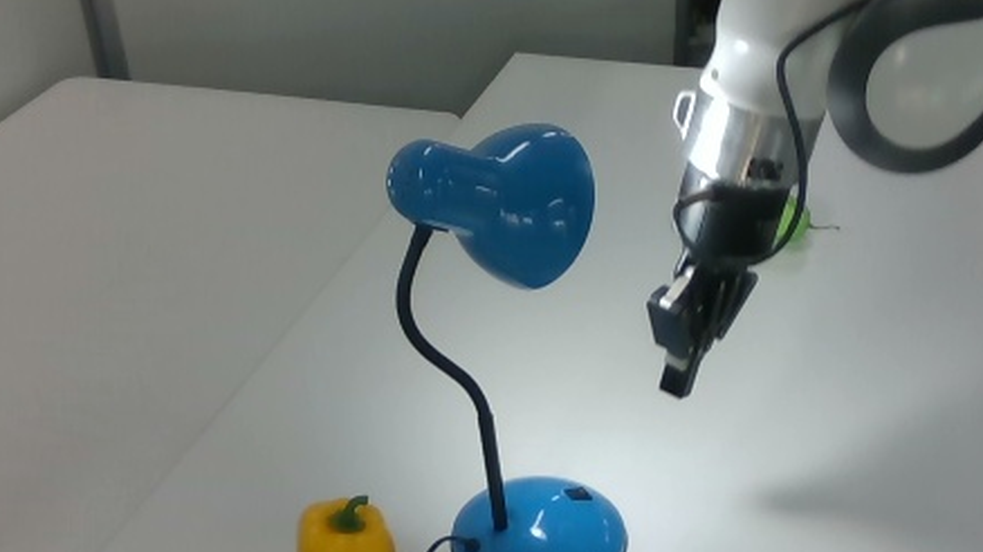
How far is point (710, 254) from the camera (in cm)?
94.9
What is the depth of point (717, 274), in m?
0.976
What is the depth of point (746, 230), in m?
0.940
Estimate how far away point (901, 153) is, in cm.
80.7
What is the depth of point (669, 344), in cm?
99.6
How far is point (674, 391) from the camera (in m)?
1.029
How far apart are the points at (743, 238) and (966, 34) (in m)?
0.216
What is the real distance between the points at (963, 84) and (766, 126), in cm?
14.8
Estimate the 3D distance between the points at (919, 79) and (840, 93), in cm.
5.0
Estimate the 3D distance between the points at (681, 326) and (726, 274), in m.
0.060
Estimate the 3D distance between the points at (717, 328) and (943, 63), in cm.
29.4
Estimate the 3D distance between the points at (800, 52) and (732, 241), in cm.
13.5
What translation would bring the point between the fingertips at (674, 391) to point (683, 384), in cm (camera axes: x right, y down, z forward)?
0.5, -0.5, -1.4
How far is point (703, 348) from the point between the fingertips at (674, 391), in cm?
4.3
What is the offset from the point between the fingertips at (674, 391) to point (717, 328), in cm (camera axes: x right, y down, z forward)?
2.9, -4.6, -2.2
